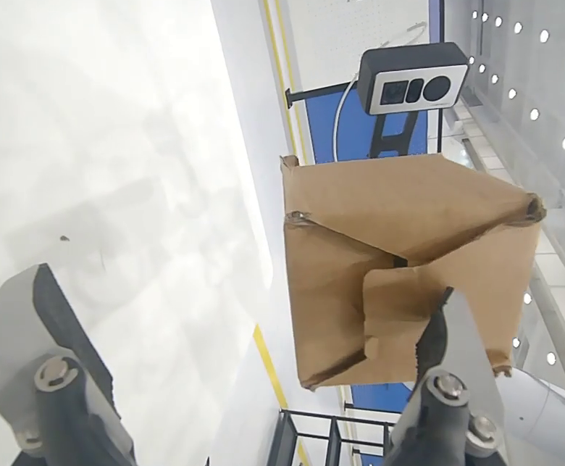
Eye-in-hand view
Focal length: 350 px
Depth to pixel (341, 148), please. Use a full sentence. The camera sees pixel (341, 148) at a depth of 294.8 centimeters.
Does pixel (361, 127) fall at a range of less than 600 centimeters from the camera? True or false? true
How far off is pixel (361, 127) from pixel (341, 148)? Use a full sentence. Measured in 3D, the distance from pixel (341, 148) to pixel (361, 127) is 21.7 centimeters.
